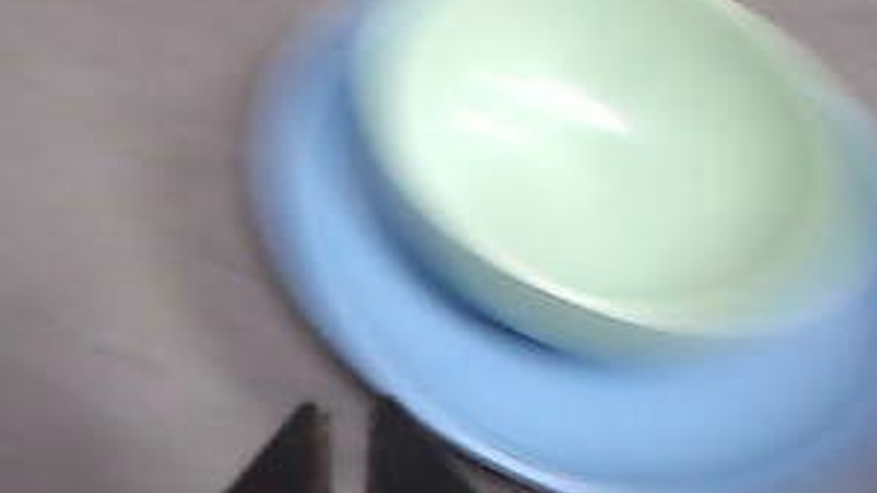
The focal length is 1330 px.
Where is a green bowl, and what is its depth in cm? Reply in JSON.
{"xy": [605, 148], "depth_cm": 44.8}
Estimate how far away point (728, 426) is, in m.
0.377
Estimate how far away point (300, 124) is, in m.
0.436
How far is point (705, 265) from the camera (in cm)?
41.0
